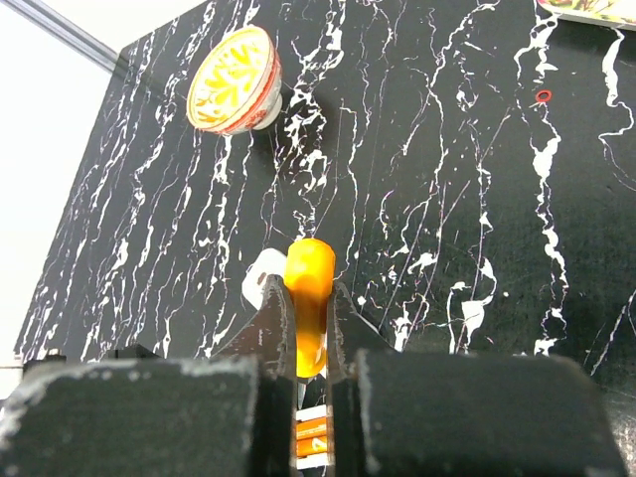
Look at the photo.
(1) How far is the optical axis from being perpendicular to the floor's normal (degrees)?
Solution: 50°.
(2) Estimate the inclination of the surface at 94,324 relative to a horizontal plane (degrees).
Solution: 0°.
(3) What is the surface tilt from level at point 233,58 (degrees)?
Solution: 65°.
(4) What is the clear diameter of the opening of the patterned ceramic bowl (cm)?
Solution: 11 centimetres.
